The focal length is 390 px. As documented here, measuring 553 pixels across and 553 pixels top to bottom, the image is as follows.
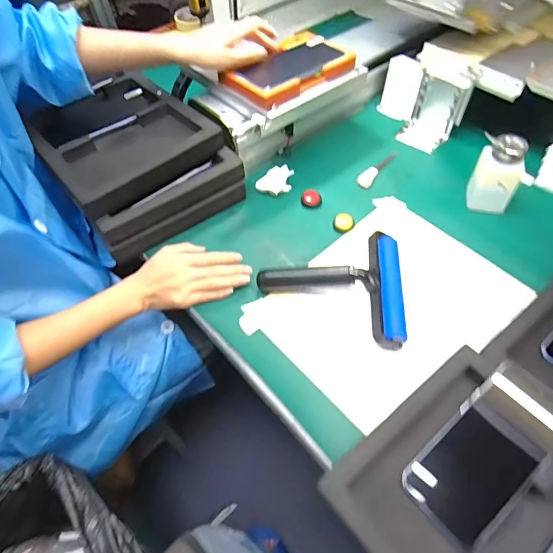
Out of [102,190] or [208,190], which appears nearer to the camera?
[102,190]

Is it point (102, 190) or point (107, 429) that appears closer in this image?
point (102, 190)

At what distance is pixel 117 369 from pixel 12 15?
0.485 meters

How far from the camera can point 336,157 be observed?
66.8 centimetres

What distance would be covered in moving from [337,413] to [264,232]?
0.916 ft

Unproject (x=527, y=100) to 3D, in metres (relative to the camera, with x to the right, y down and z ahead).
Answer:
(0.396, -0.277, 0.621)

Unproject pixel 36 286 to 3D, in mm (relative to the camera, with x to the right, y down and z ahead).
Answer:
(-285, 12, 468)

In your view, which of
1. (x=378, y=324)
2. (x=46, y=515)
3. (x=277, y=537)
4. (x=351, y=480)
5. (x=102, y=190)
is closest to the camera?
(x=351, y=480)

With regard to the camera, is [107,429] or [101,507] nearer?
[101,507]

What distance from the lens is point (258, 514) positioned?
38.70 inches

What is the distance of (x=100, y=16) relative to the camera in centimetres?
100.9

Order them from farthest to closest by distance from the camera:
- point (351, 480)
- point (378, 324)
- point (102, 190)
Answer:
1. point (102, 190)
2. point (378, 324)
3. point (351, 480)

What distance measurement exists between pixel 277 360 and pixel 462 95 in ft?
1.700

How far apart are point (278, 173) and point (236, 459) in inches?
29.79

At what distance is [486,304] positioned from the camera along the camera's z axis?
1.586 feet

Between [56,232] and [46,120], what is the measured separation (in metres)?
0.224

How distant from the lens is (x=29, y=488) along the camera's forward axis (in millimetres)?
507

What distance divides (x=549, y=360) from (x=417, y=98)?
489 millimetres

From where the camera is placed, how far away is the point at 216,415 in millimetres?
1041

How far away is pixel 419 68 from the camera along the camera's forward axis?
0.679m

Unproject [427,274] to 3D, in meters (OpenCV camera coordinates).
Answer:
(0.201, -0.003, 0.525)

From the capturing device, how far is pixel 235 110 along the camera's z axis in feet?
1.949

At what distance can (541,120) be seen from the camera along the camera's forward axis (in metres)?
0.626
